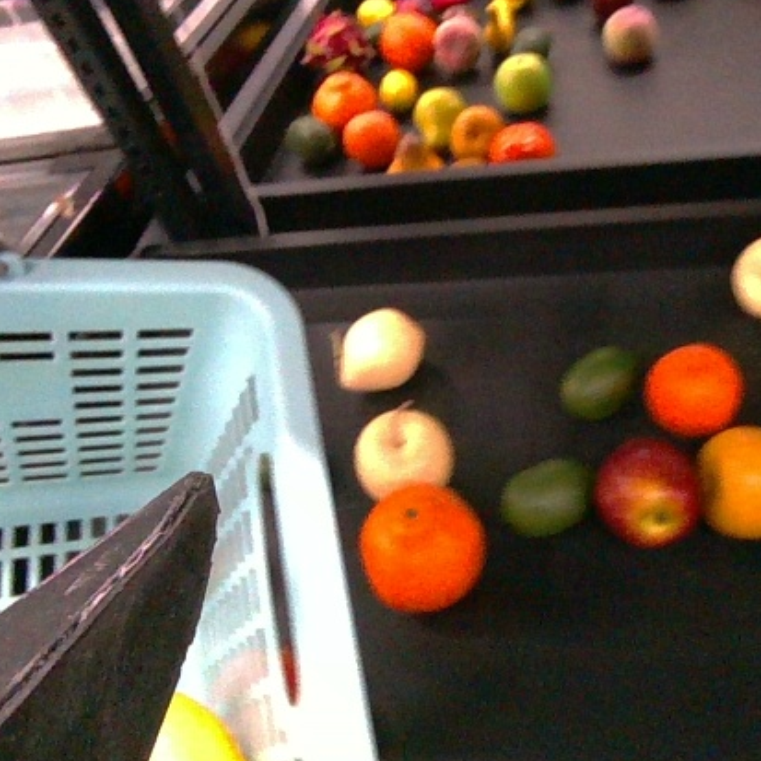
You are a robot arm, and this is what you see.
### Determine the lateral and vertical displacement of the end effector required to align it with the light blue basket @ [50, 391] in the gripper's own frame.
Left: 20.7 cm and down: 12.7 cm.

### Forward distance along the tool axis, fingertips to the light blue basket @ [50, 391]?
21.1 cm.

